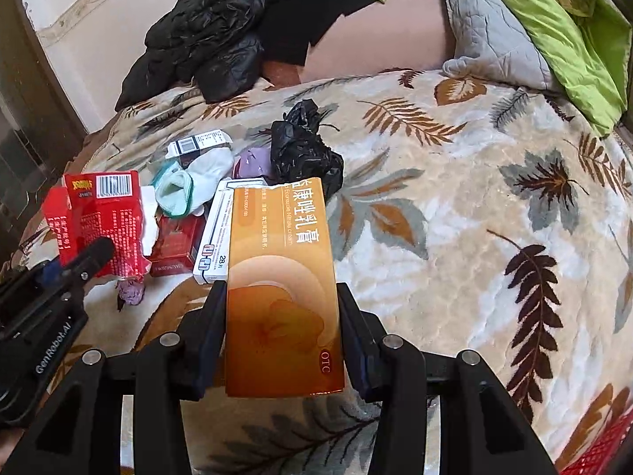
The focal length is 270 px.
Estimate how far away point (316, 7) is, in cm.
49.2
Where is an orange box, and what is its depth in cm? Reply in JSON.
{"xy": [282, 342], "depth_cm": 9.8}
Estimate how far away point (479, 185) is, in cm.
22.8
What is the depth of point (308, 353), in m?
0.10
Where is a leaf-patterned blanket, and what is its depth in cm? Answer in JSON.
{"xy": [481, 216], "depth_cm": 20.4}
